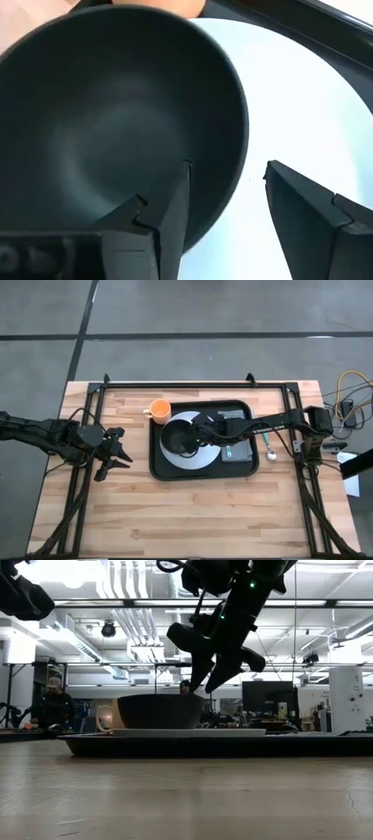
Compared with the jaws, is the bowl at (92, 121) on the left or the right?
left
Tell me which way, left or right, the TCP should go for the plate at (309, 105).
right
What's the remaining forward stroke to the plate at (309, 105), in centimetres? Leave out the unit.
11.1
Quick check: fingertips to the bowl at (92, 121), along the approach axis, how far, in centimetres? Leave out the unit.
7.8
